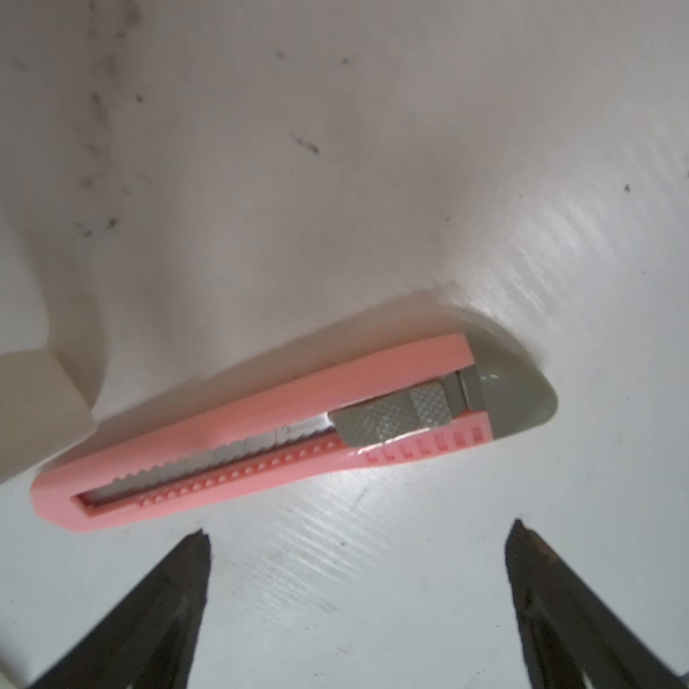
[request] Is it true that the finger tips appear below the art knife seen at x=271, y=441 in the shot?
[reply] Yes.
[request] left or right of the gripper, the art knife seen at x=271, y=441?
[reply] Hmm, left.
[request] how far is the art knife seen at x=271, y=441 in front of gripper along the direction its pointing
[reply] Close to 1.1 inches.
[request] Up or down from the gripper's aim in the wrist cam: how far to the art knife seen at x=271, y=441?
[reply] Moving 0.5 inches up aligns it.
